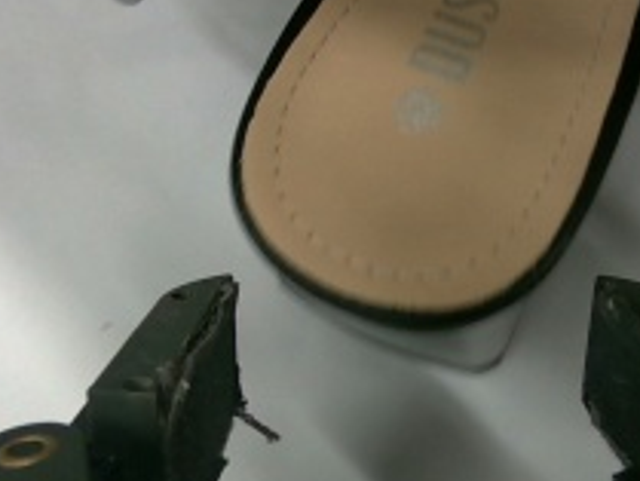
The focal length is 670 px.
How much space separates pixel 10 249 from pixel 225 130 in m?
0.058

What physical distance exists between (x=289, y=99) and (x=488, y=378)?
69mm

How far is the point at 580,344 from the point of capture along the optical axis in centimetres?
13.6

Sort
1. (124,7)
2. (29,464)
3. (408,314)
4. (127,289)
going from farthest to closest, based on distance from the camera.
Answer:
(124,7) → (127,289) → (408,314) → (29,464)

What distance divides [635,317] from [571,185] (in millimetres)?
30

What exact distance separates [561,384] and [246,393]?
0.066 m

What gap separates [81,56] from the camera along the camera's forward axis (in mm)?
174

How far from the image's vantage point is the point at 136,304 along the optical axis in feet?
0.497

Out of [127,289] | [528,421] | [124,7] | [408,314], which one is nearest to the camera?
[408,314]

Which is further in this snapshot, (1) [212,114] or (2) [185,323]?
(1) [212,114]

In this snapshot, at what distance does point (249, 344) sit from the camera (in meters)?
0.145

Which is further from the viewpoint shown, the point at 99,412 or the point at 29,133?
the point at 29,133

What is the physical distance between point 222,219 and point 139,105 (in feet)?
0.122

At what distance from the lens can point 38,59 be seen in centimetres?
17.5

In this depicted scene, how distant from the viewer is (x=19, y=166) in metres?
0.166

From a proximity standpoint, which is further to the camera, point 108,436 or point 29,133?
point 29,133

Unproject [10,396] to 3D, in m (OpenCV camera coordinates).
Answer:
(-0.068, 0.035, 0.149)

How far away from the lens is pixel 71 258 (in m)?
0.157

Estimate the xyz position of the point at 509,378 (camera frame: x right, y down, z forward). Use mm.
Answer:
(40, 29, 136)

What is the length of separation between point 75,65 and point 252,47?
4.5cm

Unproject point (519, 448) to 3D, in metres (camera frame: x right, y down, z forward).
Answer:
(0.041, 0.042, 0.131)

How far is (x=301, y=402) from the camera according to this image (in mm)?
140

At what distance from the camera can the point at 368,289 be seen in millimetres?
108
